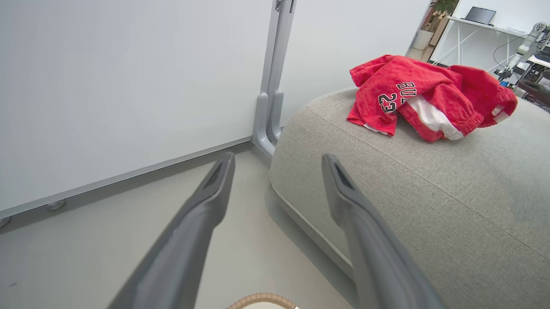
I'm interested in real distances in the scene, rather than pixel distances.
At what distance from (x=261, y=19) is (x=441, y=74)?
1.436 feet

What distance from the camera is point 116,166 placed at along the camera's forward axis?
20.81 inches

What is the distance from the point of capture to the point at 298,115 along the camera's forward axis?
18.56 inches

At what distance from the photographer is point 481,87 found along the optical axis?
346 millimetres

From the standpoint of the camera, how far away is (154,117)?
1.734 ft

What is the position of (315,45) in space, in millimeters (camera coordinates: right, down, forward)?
(136, -367, 743)

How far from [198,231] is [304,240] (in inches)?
21.94

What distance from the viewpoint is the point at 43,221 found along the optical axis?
0.472 meters

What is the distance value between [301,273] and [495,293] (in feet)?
1.159

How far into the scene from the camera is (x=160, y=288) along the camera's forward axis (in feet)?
0.178

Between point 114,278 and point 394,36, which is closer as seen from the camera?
point 114,278

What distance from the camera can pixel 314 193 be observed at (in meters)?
0.438

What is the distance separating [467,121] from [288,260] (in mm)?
456

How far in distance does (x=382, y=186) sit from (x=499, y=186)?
0.157 meters

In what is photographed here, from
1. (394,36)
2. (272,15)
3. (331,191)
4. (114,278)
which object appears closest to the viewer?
(331,191)

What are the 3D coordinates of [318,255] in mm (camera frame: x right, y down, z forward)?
(115, 264, 551)

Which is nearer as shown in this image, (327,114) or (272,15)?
(327,114)

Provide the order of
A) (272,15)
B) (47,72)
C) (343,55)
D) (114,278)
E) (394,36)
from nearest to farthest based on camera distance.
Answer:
(47,72), (114,278), (272,15), (343,55), (394,36)

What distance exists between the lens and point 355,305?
456 millimetres

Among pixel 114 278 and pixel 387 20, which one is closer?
pixel 114 278

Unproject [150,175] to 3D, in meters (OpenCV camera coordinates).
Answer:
(-0.386, 0.063, 0.657)

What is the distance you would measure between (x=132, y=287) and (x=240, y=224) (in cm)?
55.5

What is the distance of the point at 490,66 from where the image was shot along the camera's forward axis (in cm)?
243.0
